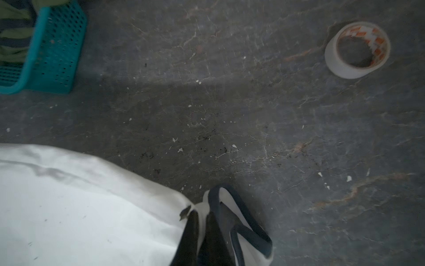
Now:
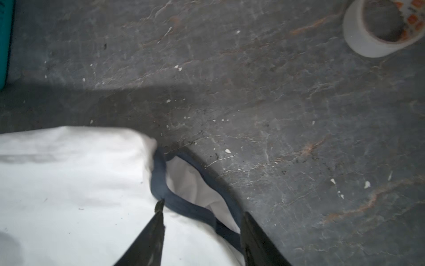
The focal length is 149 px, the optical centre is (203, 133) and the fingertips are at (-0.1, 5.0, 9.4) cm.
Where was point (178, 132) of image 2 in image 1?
[196, 129]
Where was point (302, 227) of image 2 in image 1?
[294, 212]
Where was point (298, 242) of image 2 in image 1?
[292, 225]
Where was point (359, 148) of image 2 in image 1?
[341, 148]
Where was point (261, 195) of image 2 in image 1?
[261, 183]
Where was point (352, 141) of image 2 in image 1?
[335, 143]
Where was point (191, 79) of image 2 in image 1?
[208, 90]
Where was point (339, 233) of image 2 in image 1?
[326, 219]
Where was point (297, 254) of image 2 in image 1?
[291, 235]
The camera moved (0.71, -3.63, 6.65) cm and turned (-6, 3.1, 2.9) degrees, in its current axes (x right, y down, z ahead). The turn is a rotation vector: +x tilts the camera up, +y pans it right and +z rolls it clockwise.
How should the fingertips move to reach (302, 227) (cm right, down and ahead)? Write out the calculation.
Same point in image 1: (294, 212)
Lens distortion: small
With the camera's turn undone = (294, 212) rotated by (6, -3.1, -2.9) degrees = (283, 187)
Shift in y = 187 - 227 = -40 px
Pixels from centre = 187 - 133 = 54 px
Depth = (focal length * move down - pixels from centre * move ahead) / shift = (149 * (-3.63) - 54 * 6.65) / (-40) = (-540.87 - 359.1) / (-40) = -899.97 / (-40) = 22.5 cm
Right of the camera ≈ 14.9 cm
Down from the camera ≈ 13.3 cm
Offset = (right, down, depth) - fingertips = (14.9, 13.3, 22.5) - (-0.1, 5.0, 9.4) = (15.0, 8.3, 13.1) cm
Between the fingers? no
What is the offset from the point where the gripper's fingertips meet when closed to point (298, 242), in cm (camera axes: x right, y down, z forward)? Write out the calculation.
Same point in image 1: (292, 225)
Lens distortion: small
With the camera's turn undone = (292, 225) rotated by (6, -3.1, -2.9) degrees = (281, 198)
Shift in y = 198 - 242 = -44 px
Pixels from centre = 198 - 133 = 65 px
Depth = (focal length * move down - pixels from centre * move ahead) / shift = (149 * (-3.63) - 65 * 6.65) / (-44) = (-540.87 - 432.25) / (-44) = -973.12 / (-44) = 22.1 cm
Right of the camera ≈ 14.2 cm
Down from the camera ≈ 15.3 cm
Offset = (right, down, depth) - fingertips = (14.2, 15.3, 22.1) - (-0.1, 5.0, 9.4) = (14.3, 10.3, 12.7) cm
Between the fingers? no
